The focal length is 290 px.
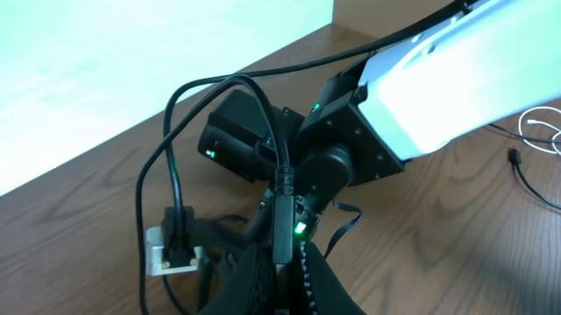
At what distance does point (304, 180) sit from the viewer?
202 millimetres

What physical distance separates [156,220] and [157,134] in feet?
0.66

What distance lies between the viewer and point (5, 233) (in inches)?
16.30

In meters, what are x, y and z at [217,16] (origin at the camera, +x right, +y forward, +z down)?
(-0.138, 0.601, -0.301)

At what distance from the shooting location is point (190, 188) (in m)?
0.47

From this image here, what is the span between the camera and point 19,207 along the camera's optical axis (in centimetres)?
44.4

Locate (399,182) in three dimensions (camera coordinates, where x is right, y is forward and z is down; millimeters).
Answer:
(194, 475, 41)

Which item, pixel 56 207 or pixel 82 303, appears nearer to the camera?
pixel 82 303

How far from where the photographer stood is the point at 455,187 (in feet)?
1.53

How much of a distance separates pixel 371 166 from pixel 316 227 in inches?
3.45

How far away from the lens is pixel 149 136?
556 millimetres

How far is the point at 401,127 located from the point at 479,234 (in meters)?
0.35

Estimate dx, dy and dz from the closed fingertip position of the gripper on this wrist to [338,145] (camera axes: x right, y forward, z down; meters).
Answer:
(0.037, 0.090, -0.042)

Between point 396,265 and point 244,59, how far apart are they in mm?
573

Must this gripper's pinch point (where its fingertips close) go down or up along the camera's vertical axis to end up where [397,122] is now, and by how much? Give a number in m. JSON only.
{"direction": "up", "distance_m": 0.054}

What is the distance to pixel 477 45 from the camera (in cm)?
13.2

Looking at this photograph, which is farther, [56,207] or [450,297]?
[56,207]

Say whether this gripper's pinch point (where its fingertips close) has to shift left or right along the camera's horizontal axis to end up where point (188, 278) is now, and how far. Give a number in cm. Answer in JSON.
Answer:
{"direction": "left", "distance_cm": 12.2}

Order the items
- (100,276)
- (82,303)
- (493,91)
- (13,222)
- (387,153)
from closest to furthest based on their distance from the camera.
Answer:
(493,91)
(387,153)
(82,303)
(100,276)
(13,222)

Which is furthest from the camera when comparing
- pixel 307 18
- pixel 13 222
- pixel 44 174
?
pixel 307 18

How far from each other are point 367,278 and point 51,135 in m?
0.54

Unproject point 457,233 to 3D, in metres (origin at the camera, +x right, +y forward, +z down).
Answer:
(0.254, 0.412, 0.110)

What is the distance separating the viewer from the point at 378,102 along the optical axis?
0.526 ft

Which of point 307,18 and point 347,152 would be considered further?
point 307,18

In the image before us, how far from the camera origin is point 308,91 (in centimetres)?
65.9

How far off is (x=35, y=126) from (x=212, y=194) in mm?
302

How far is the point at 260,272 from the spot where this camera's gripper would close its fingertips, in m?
0.02
